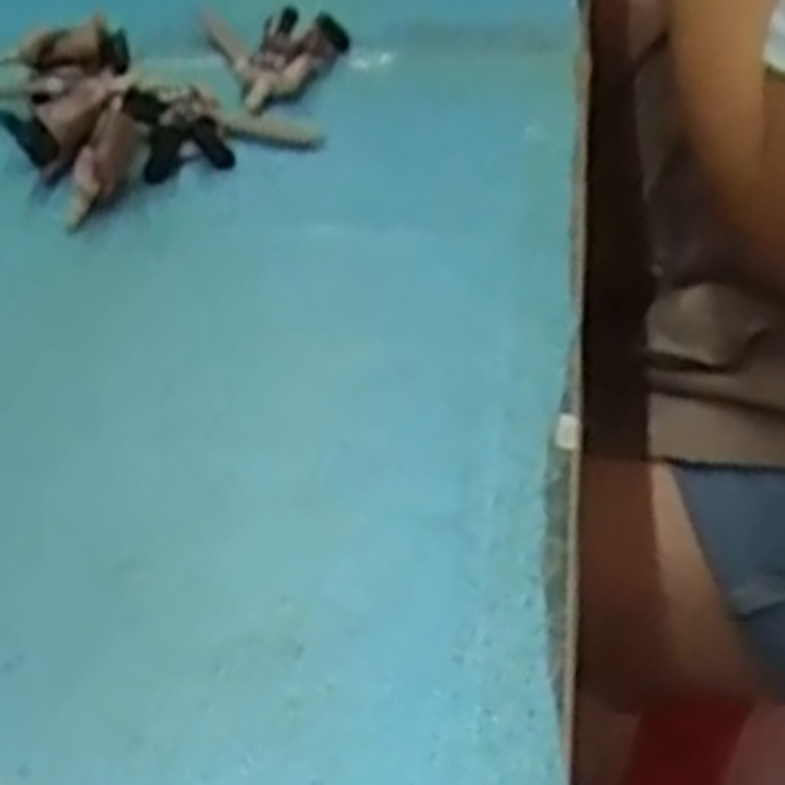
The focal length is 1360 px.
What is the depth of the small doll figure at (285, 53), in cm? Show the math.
Edges: (205, 37), (350, 37)
Actual span ≈ 6.5 cm
Apparent span = 350 − 205 = 145 px
Depth = focal length × actual span / apparent span = 1360 × 6.5 / 145 = 61.0 cm
